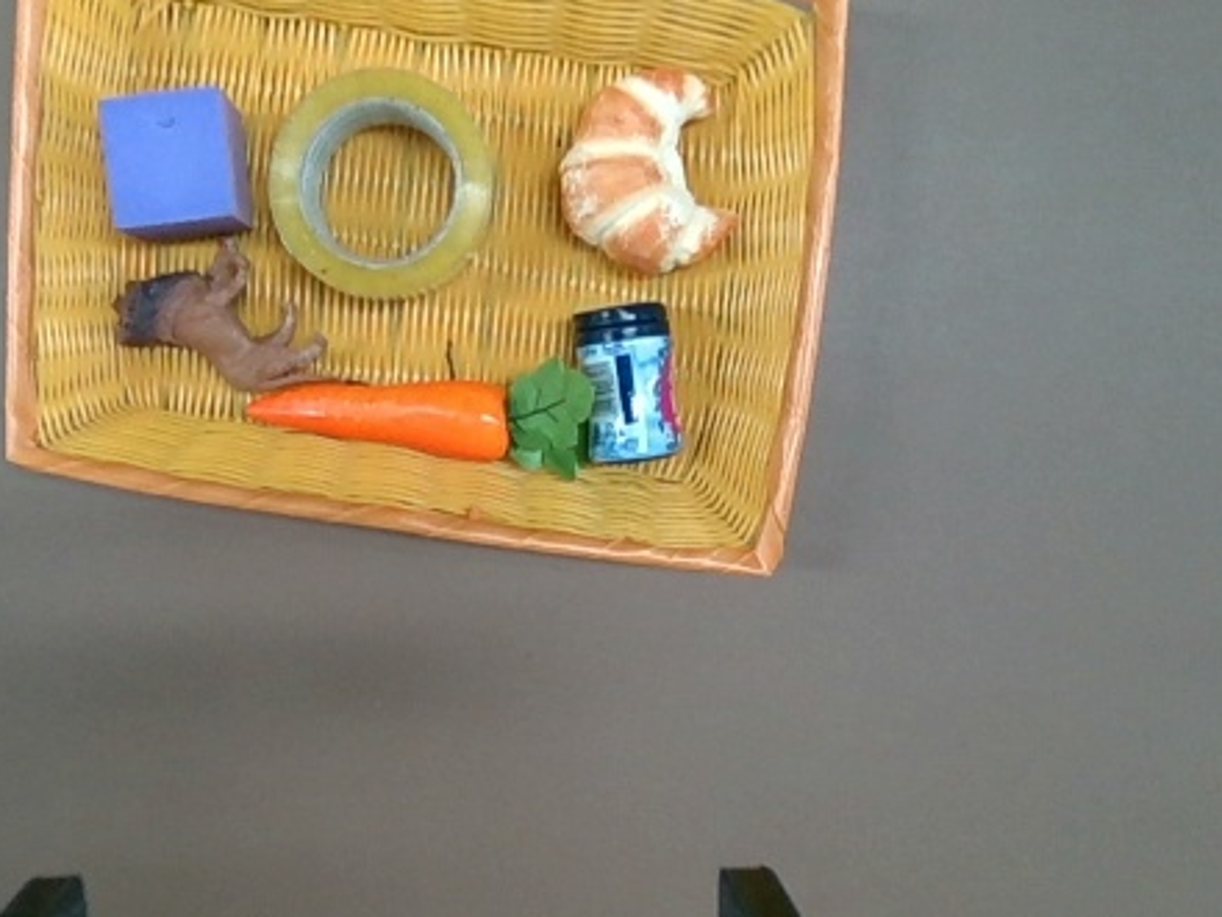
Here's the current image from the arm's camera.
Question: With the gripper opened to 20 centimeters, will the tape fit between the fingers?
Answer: Yep

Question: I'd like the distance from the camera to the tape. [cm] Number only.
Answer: 53.1

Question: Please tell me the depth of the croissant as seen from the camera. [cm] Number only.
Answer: 53.0

